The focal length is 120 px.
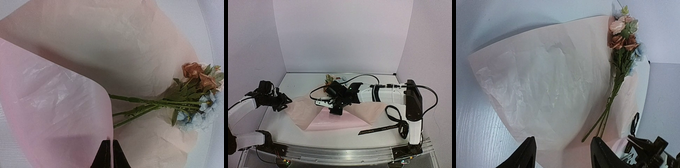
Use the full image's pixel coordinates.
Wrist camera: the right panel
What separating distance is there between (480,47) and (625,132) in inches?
26.50

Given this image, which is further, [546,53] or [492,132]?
[546,53]

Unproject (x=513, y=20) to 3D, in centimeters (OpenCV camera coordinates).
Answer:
(-8.5, -10.2, 16.6)

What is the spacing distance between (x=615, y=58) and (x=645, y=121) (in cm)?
67.8

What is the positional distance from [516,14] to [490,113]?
16.6 centimetres

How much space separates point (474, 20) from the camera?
0.126 m

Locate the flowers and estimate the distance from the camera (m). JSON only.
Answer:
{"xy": [622, 38], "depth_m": 0.314}

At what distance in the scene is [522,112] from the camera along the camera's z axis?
0.626 ft

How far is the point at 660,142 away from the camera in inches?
7.86

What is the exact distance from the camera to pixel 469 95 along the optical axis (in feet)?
0.438

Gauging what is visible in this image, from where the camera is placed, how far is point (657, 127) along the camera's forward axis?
63.0 centimetres

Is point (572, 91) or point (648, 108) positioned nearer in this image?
point (572, 91)

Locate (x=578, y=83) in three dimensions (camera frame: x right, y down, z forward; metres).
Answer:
(0.032, 0.003, 0.270)

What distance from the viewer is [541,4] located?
0.633 ft

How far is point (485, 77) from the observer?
14.9 centimetres

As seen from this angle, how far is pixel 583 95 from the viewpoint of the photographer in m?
0.284

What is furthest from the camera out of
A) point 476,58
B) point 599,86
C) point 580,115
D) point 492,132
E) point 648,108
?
point 648,108

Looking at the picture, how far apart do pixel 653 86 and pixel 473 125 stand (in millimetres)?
1027
